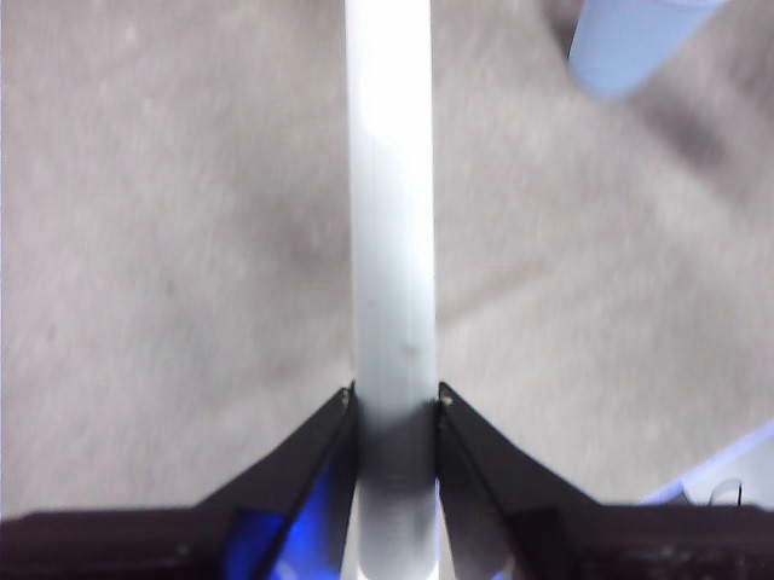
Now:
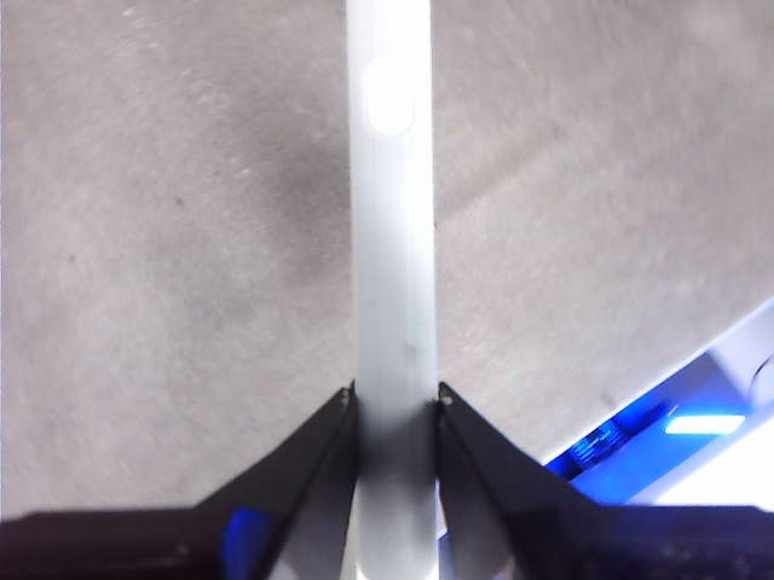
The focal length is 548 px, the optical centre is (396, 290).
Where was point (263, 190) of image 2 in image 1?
[255, 287]
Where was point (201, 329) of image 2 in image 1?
[172, 421]
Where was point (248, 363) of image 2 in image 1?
[216, 462]
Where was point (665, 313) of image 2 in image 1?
[634, 453]
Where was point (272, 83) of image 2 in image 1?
[279, 188]
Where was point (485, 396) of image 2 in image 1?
hidden
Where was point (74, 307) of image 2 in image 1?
[45, 385]
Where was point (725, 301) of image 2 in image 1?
[690, 447]
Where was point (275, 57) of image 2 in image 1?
[284, 163]
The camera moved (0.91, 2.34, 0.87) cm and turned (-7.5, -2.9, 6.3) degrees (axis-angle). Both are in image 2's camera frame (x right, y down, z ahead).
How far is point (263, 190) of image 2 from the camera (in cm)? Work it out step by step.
Match in image 1: (255, 287)
Lens distortion: small
Corrected for the turn = (255, 287) rotated by (7.5, 2.9, -6.3) degrees = (280, 229)
Disparity in y = 229 - 190 = 39 px
Pixels from centre = 229 - 290 = -61 px
Depth = (focal length × move down - pixels from centre × move ahead) / disparity = (548 × 2.34 - (-61) × 0.87) / 39 = (1282.32 - (-53.07)) / 39 = 1335.39 / 39 = 34.2 cm
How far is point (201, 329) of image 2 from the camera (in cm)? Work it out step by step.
Match in image 1: (172, 421)
Lens distortion: small
Corrected for the turn = (172, 421) rotated by (7.5, 2.9, -6.3) degrees = (220, 367)
Disparity in y = 367 - 329 = 38 px
Pixels from centre = 367 - 290 = 77 px
Depth = (focal length × move down - pixels from centre × move ahead) / disparity = (548 × 2.34 - 77 × 0.87) / 38 = (1282.32 - 66.99) / 38 = 1215.33 / 38 = 32.0 cm
